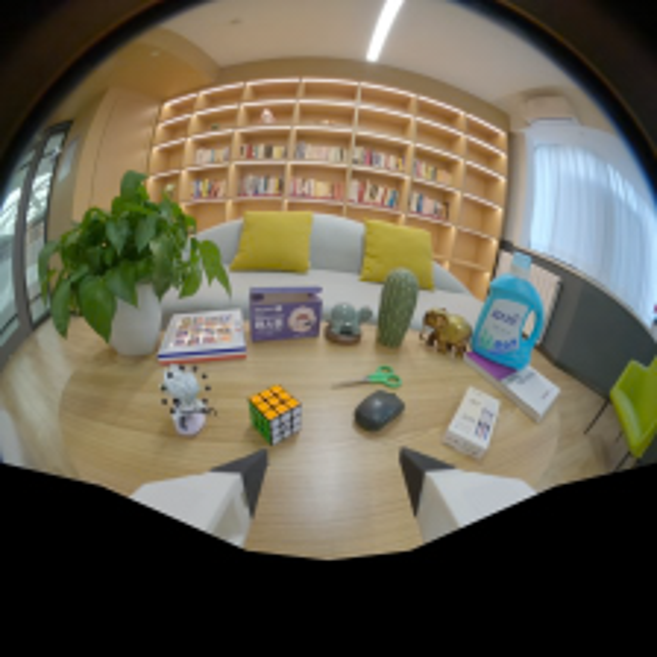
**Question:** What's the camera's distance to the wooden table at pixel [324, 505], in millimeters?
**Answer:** Around 246 millimeters.

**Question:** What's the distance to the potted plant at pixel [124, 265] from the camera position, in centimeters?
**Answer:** Around 31.0 centimeters.

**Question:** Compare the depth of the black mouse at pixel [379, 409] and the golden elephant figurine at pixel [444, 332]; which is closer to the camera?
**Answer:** The black mouse.

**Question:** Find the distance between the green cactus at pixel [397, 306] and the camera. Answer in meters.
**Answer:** Around 0.542 meters.

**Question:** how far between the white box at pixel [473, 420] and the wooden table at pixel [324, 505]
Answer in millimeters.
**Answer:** Around 268 millimeters.

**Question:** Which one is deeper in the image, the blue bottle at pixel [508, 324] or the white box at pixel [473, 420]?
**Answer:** The blue bottle.

